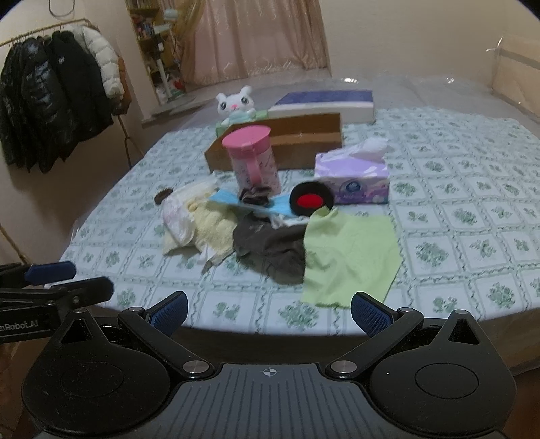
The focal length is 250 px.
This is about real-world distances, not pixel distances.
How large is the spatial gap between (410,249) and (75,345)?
0.399 meters

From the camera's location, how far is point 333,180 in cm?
42.3

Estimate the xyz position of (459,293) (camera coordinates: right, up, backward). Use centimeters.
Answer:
(26.3, -8.5, -26.9)

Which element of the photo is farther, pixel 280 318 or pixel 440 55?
pixel 440 55

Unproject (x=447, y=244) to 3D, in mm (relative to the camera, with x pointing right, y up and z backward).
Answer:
(282, -18, -330)

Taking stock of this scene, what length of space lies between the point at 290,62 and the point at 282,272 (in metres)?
2.245

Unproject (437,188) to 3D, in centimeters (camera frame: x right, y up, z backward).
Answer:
(34.4, 9.2, -43.1)

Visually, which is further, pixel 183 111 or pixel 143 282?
pixel 183 111

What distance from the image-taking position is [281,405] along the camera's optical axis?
0.048 metres

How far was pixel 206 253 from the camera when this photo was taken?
40.6 centimetres

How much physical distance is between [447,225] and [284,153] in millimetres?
376

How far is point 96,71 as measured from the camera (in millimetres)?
862

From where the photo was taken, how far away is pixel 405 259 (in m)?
0.334

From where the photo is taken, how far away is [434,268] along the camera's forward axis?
0.309 m

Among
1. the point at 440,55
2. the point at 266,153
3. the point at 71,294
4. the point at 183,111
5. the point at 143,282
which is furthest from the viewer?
the point at 183,111

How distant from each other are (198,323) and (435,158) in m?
0.622

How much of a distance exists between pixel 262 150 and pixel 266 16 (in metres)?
2.124

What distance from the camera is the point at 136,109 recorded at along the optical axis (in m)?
1.647

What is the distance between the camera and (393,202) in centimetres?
42.7

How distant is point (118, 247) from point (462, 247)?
26.61 inches

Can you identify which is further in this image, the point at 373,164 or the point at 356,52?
the point at 356,52

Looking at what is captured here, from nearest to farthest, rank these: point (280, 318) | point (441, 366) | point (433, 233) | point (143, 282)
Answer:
point (441, 366), point (280, 318), point (433, 233), point (143, 282)

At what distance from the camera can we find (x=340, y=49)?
1.210 meters
